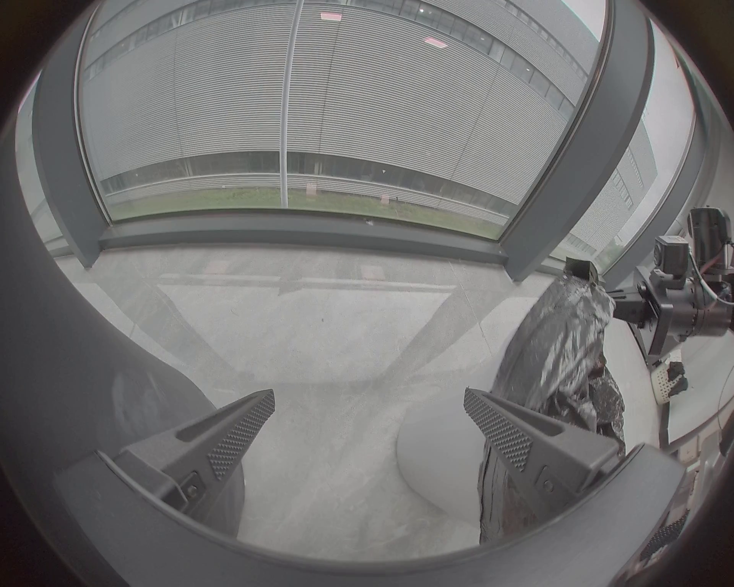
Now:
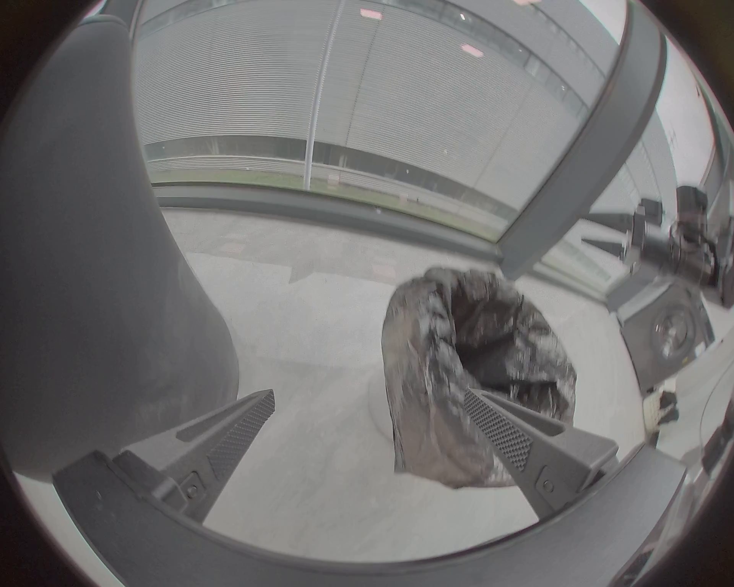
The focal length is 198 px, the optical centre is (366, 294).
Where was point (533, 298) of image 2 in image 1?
[542, 296]
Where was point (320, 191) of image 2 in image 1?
[301, 206]
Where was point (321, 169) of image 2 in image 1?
[297, 178]
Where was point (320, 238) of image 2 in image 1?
[307, 262]
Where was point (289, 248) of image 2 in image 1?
[271, 280]
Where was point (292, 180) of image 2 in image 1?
[270, 193]
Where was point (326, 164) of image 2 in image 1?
[302, 173]
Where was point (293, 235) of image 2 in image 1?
[274, 262]
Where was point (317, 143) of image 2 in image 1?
[290, 154]
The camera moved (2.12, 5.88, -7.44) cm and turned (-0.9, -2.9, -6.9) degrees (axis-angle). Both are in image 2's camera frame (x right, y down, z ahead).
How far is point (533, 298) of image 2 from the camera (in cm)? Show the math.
Match in image 1: (542, 296)
Lens distortion: too large to triangulate
Depth ≈ 65.5 cm
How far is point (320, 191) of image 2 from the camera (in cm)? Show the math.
Match in image 1: (301, 206)
Lens distortion: too large to triangulate
Depth ≈ 55.5 cm
